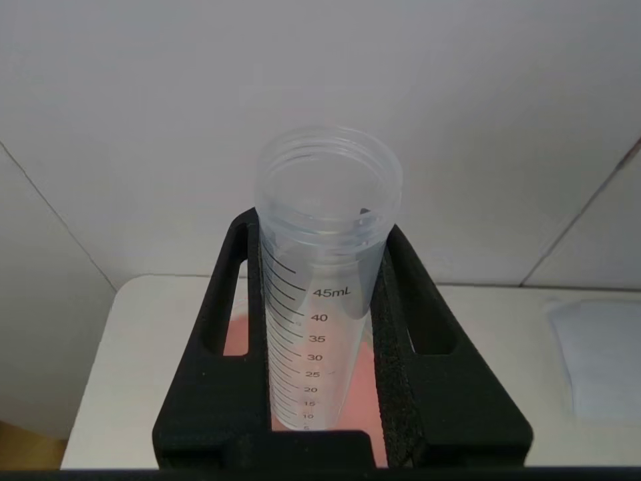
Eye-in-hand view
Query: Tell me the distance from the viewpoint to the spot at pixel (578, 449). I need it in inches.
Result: Roughly 13.4 inches.
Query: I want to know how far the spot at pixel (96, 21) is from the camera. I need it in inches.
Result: I'd say 7.8 inches.
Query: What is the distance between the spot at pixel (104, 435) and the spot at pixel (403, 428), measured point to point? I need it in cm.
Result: Approximately 34.5 centimeters.
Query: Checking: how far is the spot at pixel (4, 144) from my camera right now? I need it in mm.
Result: Somewhere near 257 millimeters.
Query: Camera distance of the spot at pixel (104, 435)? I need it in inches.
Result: It's about 13.2 inches away.
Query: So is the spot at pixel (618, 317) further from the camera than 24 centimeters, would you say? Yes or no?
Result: Yes
